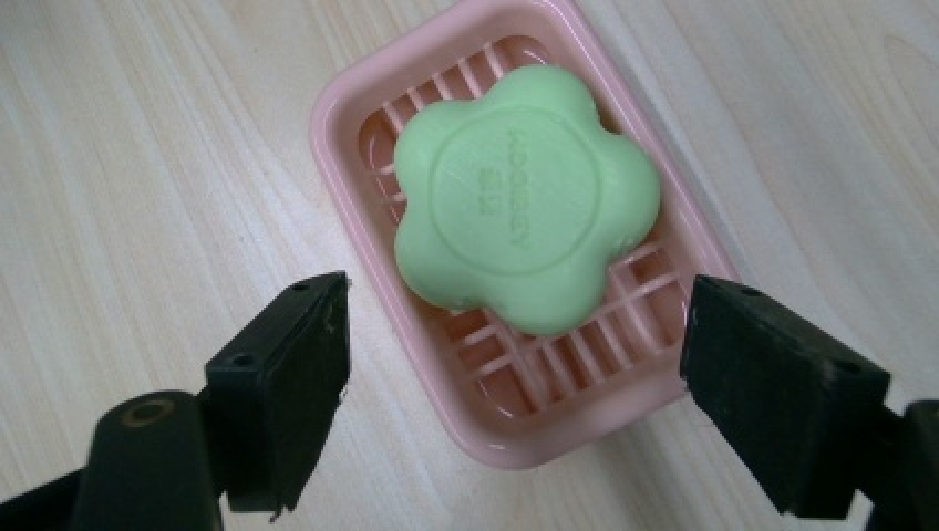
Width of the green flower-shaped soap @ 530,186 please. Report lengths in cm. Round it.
Looks like 6 cm.
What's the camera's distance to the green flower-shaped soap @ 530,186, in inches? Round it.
Roughly 4 in from the viewpoint.
